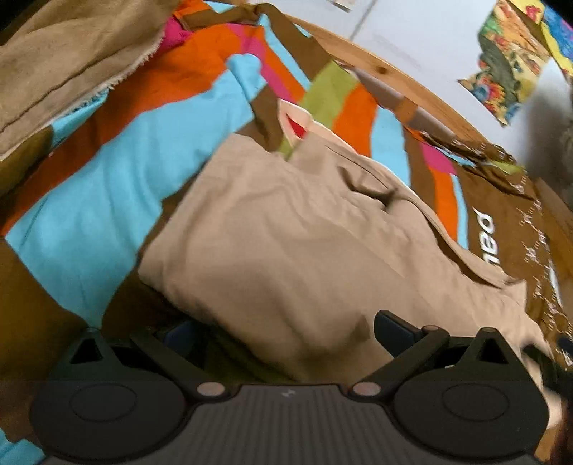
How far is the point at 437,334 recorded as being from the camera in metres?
0.09

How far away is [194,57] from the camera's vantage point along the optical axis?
196 millimetres

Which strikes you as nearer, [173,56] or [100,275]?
[100,275]

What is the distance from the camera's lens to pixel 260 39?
301mm

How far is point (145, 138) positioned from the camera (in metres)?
0.15

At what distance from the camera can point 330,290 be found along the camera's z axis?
16.2cm

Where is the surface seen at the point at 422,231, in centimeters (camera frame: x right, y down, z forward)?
(15.2, -1.7, 27.9)

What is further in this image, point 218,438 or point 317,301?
point 317,301

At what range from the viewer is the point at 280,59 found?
0.34 metres

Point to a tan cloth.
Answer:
(64,57)

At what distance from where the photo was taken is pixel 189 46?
17.9cm

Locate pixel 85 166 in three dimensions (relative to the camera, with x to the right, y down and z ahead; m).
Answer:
(-0.117, -0.046, 0.113)

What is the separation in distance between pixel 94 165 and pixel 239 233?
0.10 m

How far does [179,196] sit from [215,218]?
2.9cm

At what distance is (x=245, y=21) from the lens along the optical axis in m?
0.30

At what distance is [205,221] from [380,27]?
2.281 feet

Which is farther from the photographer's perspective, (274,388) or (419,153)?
(419,153)

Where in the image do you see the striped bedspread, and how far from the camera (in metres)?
[107, 186], 0.122 metres

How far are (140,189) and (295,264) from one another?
0.11 metres

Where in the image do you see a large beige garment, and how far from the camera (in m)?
(294, 243), 0.181 m
